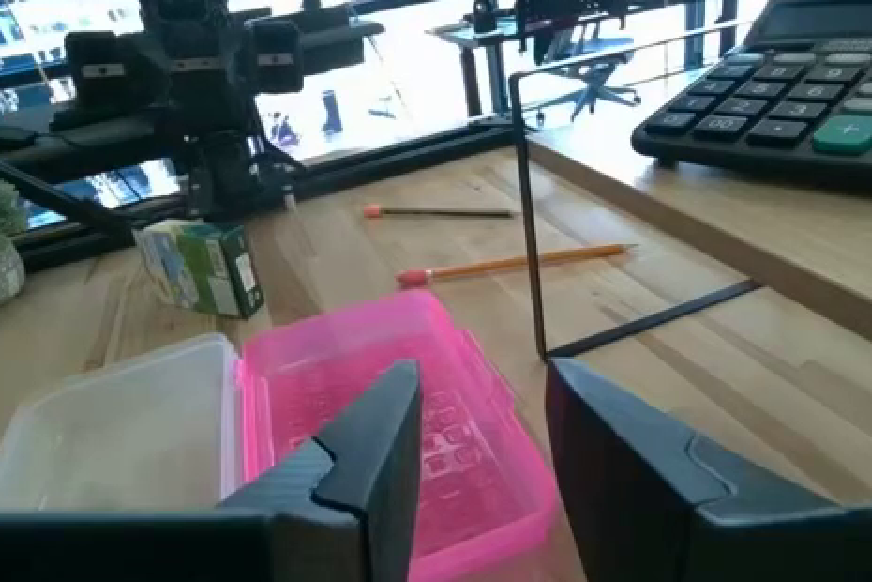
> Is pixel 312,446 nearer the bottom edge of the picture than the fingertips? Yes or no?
yes
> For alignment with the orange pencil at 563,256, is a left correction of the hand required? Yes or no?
no
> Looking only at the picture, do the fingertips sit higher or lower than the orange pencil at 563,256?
lower
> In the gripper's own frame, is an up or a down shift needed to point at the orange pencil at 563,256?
down
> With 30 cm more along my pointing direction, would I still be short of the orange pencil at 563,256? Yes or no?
yes
